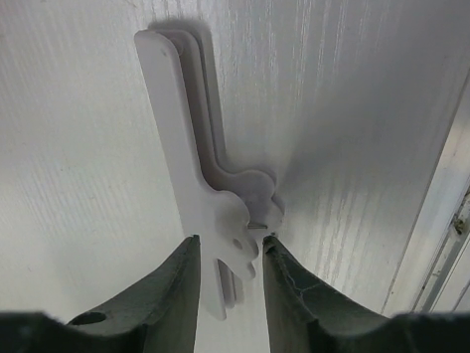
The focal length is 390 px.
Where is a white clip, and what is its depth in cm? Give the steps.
Position in the image: (218, 213)
Opposite edges: (183, 31), (247, 279)
Apparent size = √((247 - 183)² + (279 - 31)²) = 256 px
Actual size ≈ 9.6 cm
Depth = focal length · actual size / apparent size = 390 · 9.6 / 256 = 14.6 cm
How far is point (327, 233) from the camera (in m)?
0.159
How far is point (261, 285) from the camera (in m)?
0.196
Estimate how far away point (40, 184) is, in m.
0.208
